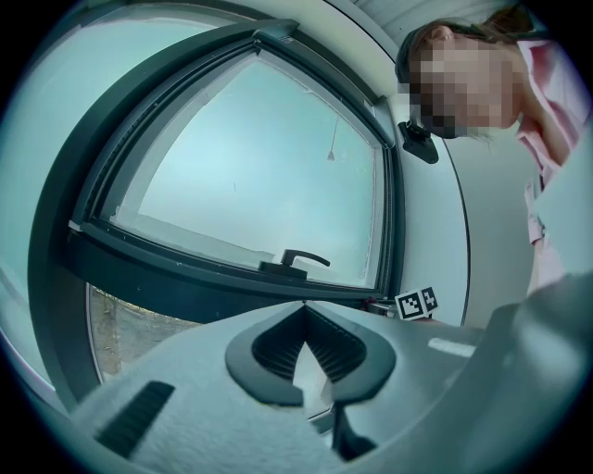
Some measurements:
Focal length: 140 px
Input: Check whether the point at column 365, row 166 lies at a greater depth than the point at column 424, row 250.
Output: Yes
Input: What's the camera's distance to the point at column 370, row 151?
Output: 64.6 centimeters
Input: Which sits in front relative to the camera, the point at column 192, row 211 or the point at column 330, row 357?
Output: The point at column 330, row 357
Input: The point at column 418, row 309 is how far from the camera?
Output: 23.1 centimeters
